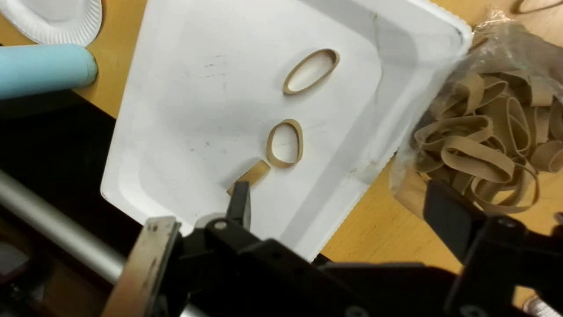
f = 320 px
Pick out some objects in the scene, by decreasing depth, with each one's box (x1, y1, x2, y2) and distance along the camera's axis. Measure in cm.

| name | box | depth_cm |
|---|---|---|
| white paper plate | [0, 0, 102, 46] | 51.5 |
| silver metal tube | [0, 170, 125, 284] | 45.3 |
| light blue cylinder | [0, 44, 98, 99] | 44.4 |
| white tray | [101, 0, 471, 260] | 32.5 |
| tan rubber band | [266, 119, 303, 169] | 30.1 |
| tan rubber band | [413, 151, 444, 173] | 28.1 |
| tan rubber band | [282, 48, 340, 95] | 26.9 |
| tan rubber band | [523, 107, 550, 153] | 25.8 |
| tan rubber band | [414, 115, 493, 152] | 25.5 |
| tan rubber band | [441, 136, 515, 183] | 25.4 |
| tan rubber band | [480, 76, 508, 107] | 25.4 |
| tan rubber band | [479, 97, 530, 156] | 25.2 |
| tan rubber band | [524, 76, 553, 107] | 24.7 |
| tan rubber band | [470, 164, 540, 214] | 24.6 |
| tan rubber band | [431, 73, 485, 120] | 24.1 |

